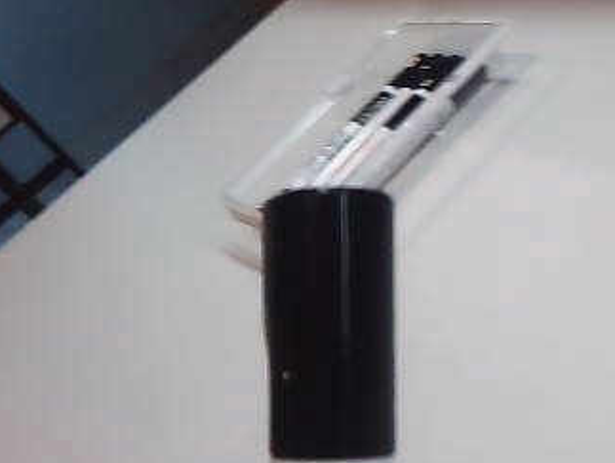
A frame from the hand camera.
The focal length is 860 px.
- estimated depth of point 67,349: 0.54 metres.
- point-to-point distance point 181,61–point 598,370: 3.01 metres.
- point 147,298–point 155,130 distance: 0.27 metres.
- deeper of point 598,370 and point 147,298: Point 147,298.
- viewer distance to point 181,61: 3.17 metres.
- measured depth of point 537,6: 0.52 metres.
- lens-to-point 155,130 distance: 0.77 metres.
